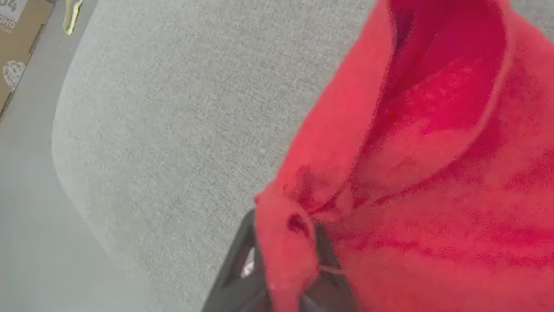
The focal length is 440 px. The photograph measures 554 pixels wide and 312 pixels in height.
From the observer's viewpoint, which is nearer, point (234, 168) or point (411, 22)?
point (411, 22)

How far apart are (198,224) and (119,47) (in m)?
0.188

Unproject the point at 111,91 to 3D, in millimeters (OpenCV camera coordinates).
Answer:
(-134, -52, 356)

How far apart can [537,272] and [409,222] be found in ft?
0.137

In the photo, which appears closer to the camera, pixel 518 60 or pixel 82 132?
pixel 518 60

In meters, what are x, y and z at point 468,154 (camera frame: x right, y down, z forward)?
(0.064, 0.000, 0.150)

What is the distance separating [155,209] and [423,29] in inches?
7.89

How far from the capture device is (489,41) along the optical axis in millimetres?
153

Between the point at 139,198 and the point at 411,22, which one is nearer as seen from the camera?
the point at 411,22

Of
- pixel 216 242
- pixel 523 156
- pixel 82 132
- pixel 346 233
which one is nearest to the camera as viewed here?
pixel 523 156

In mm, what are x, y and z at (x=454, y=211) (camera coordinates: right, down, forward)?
(61, 19, 152)

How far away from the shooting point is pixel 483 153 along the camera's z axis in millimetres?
147

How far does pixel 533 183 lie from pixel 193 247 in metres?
0.181

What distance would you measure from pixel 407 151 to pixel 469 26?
49mm

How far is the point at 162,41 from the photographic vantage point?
326 millimetres

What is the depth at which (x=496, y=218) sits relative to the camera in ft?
0.480

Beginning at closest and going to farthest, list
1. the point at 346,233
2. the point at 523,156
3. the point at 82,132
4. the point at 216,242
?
1. the point at 523,156
2. the point at 346,233
3. the point at 216,242
4. the point at 82,132

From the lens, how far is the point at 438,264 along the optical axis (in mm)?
151

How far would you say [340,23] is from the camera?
0.724 feet

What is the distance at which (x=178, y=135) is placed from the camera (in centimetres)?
28.7

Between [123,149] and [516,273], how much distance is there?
272 mm

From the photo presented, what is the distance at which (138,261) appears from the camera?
0.964 feet

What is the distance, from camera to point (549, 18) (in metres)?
0.162
